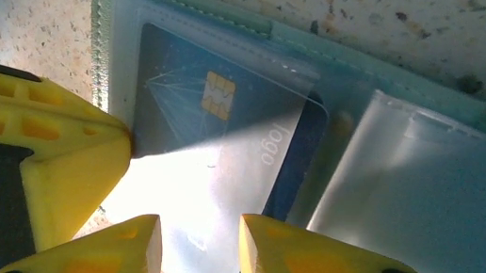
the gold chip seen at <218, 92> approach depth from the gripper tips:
1.9 cm
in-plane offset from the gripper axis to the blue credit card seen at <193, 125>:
0.2 cm left, 1.8 cm up
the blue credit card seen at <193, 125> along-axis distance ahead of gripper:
2.3 cm
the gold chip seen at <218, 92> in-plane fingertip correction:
0.5 cm right, 3.0 cm up
